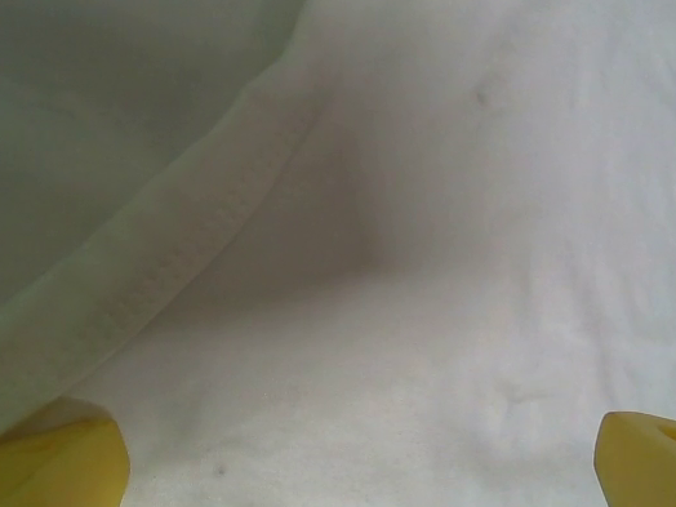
Q: how far is the spot at (476, 307) from the spot at (401, 62) in real life
A: About 6.6 centimetres.
Q: how far away is the spot at (114, 494) from the camera in this shot
A: About 9.3 centimetres.
Q: Find the depth of the spot at (470, 210).
A: About 13.2 centimetres.
Q: Range to the spot at (630, 133)?
A: About 16.1 centimetres.
Q: Work out which of the spot at (476, 307) and the spot at (608, 407) is closer to the camera.
A: The spot at (476, 307).
Q: How far is the spot at (608, 407) located from the spot at (114, 494)?
A: About 15.2 centimetres.
Q: Is the spot at (401, 62) farther from the camera than the spot at (492, 418), or is it the other way around?
A: The spot at (492, 418).
